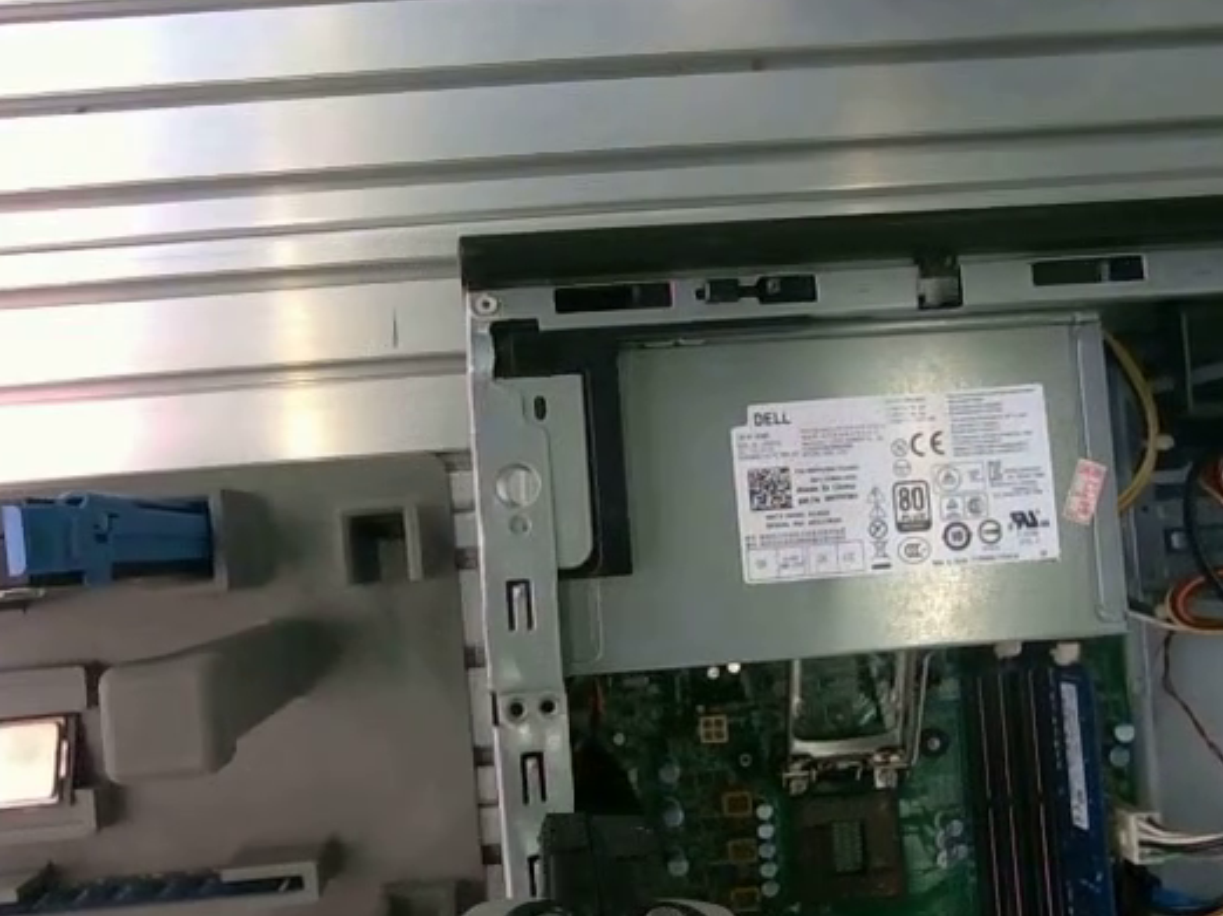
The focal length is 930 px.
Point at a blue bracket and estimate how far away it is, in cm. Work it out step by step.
Location: (97, 537)
Edges: (106, 497), (106, 582)
Apparent size = 582 − 497 = 85 px
Physical size ≈ 2.3 cm
Depth = focal length × physical size ÷ apparent size = 930 × 2.3 ÷ 85 = 25.2 cm
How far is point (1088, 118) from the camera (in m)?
0.39
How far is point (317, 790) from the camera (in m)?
0.37
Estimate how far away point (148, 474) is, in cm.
37.3
